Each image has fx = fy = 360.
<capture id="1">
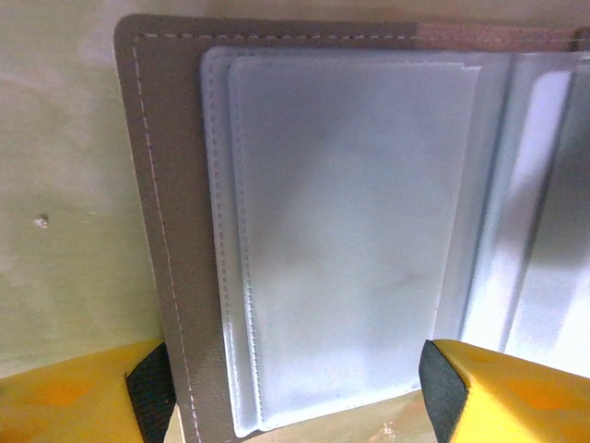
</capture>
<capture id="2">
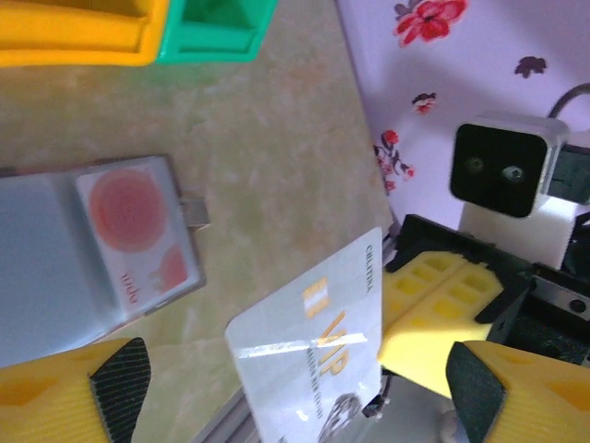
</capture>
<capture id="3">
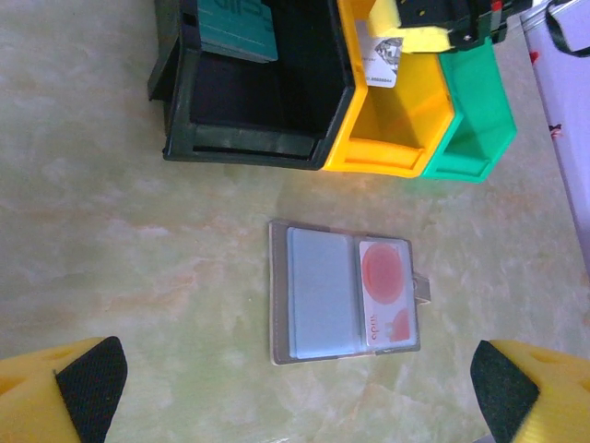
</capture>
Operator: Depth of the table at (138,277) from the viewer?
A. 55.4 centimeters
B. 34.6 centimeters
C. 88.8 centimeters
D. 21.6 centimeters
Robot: D. 21.6 centimeters
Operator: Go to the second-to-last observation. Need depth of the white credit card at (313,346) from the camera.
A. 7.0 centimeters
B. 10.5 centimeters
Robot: B. 10.5 centimeters
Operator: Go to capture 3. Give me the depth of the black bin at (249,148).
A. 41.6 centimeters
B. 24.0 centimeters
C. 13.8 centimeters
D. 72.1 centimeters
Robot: B. 24.0 centimeters
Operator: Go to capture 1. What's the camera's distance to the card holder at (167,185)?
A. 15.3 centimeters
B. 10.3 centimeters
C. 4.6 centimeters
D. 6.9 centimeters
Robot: D. 6.9 centimeters
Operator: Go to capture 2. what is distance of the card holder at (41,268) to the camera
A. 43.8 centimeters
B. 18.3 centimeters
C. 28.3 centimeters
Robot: B. 18.3 centimeters
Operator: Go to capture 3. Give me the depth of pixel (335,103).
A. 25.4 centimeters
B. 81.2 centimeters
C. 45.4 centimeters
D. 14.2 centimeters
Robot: A. 25.4 centimeters
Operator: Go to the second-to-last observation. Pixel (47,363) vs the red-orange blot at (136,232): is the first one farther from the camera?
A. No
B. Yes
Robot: A. No
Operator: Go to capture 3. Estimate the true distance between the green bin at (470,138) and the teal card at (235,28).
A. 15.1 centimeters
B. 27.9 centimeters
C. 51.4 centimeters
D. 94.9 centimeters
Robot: B. 27.9 centimeters
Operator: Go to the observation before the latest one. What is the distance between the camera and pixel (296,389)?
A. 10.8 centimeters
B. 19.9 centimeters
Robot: A. 10.8 centimeters
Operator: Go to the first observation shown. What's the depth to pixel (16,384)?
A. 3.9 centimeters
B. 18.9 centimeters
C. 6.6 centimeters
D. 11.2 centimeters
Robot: C. 6.6 centimeters
